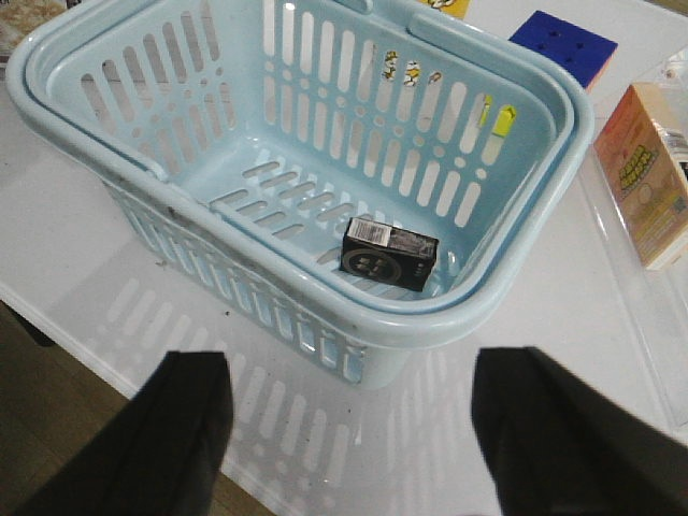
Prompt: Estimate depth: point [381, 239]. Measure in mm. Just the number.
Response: 407

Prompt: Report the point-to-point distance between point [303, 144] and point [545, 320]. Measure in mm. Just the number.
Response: 271

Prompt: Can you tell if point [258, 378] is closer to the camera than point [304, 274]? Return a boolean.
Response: False

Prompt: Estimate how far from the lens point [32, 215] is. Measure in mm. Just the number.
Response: 473

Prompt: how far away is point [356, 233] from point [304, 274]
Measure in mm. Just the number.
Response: 167

